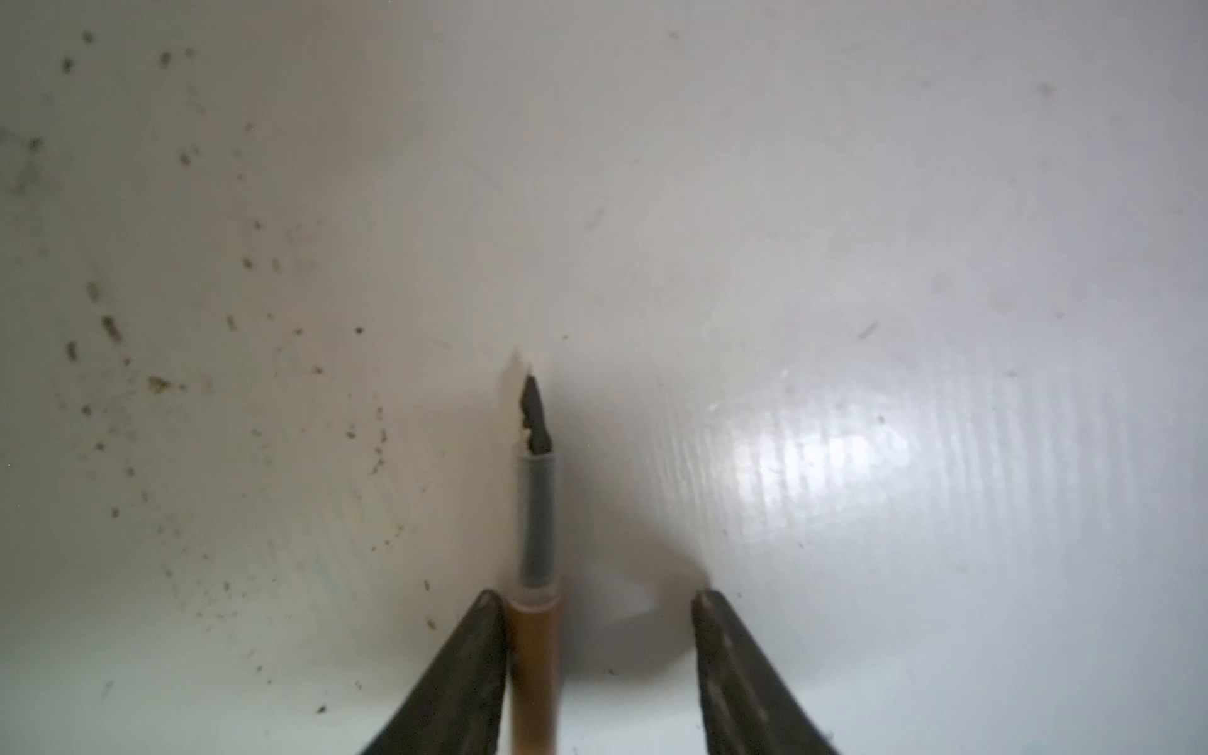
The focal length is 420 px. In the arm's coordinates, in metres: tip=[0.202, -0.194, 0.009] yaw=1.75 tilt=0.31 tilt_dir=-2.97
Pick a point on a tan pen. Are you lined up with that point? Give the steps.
Tan pen: pixel (539, 556)
Going straight down, the gripper lands at: (599, 608)
Offset right in the image ≈ -0.013 m
Offset up in the image ≈ 0.013 m
Image right, in the arm's axes = (cos(yaw), sin(yaw)) = (cos(1.75), sin(1.75)) = (-0.178, 0.984)
Image up, in the arm's axes = (-sin(yaw), cos(yaw)) = (-0.984, -0.178)
Move = offset right * image right + offset up * image up = -0.013 * (-0.178, 0.984) + 0.013 * (-0.984, -0.178) = (-0.010, -0.015) m
Target = tip + move = (0.202, -0.194) + (-0.010, -0.015) = (0.192, -0.209) m
Distance to move = sqrt((-0.010)^2 + (-0.015)^2) = 0.018 m
Lined up (within 0.02 m)? 0.018 < 0.02, so yes
